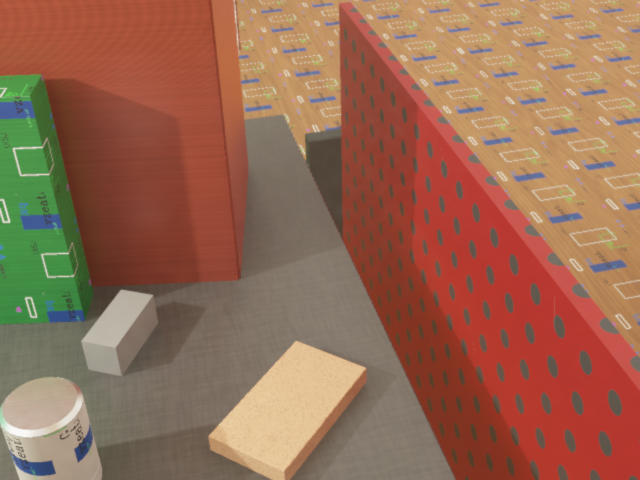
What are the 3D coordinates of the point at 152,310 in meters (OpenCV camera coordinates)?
(-0.198, 0.083, 1.014)

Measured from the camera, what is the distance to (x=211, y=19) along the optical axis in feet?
2.964

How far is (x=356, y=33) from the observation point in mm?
1327

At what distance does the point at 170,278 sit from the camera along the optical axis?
3.584ft

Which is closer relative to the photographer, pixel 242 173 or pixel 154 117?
pixel 154 117

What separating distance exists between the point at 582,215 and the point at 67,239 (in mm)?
2044

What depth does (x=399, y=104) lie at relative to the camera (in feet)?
3.833

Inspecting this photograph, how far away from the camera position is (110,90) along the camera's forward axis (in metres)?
0.942

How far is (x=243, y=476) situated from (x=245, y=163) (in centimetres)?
55.2

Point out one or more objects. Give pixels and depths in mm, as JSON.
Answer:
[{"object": "block", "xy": [120, 332], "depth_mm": 956}]

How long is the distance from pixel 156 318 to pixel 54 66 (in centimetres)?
31.2

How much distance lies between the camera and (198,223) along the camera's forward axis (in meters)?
1.046

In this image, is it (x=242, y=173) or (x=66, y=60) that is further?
(x=242, y=173)

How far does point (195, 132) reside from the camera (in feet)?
3.198

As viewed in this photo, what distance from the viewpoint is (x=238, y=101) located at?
1.189m

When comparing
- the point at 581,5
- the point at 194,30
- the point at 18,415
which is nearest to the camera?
the point at 18,415

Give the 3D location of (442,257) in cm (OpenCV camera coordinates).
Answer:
(15.6, 2.2, 109.5)

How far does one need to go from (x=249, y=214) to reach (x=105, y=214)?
0.808ft
